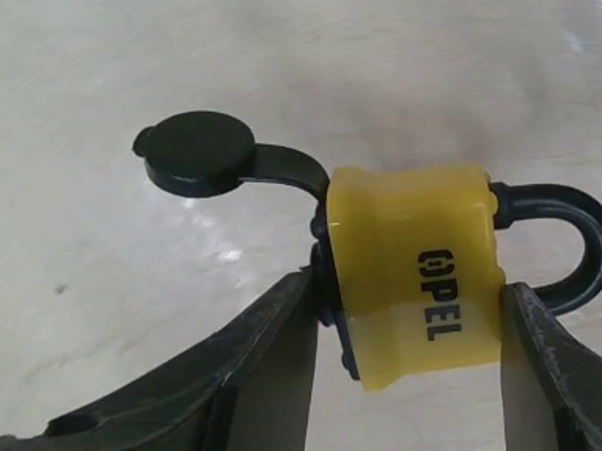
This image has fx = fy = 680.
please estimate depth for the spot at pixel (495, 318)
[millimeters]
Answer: 139 millimeters.
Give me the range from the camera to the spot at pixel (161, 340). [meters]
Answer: 0.223 meters.
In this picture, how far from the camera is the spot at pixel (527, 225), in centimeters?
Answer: 19.8 centimeters.
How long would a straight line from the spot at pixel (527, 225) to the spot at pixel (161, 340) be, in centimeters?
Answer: 11.8 centimeters.
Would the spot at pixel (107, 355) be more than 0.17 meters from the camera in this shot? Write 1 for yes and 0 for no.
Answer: 1
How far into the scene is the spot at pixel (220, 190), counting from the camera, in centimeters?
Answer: 13.2 centimeters.
